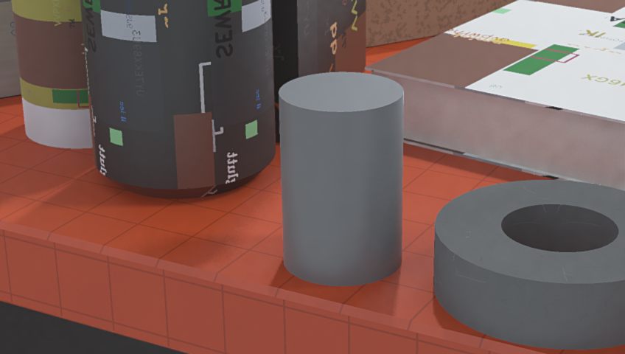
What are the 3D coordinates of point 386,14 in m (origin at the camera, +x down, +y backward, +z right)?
(-0.073, -0.586, 0.033)

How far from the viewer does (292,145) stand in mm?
363

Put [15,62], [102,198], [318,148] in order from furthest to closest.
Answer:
[15,62], [102,198], [318,148]

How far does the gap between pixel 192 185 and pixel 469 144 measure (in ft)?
0.336

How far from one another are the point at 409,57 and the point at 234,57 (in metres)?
0.094

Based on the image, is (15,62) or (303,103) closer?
(303,103)

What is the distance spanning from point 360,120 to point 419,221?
0.069 m

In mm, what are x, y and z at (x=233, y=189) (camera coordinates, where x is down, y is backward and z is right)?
(4, -439, -27)

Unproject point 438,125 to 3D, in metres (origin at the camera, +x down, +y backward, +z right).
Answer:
(-0.019, -0.468, 0.045)

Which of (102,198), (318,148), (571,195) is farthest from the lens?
(102,198)

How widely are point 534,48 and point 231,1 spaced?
0.140 meters

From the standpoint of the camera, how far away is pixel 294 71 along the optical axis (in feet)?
1.531

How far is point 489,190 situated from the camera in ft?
1.267

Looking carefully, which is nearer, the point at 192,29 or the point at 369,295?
the point at 369,295

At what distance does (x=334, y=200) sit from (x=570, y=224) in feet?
0.230

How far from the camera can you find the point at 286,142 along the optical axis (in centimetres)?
36.6

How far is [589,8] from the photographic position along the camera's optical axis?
21.53 inches

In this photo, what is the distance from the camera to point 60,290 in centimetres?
41.4

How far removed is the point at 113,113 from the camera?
0.422m

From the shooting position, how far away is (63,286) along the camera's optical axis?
0.413 metres

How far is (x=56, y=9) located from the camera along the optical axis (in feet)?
1.502

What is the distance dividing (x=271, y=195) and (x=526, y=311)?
12.3cm
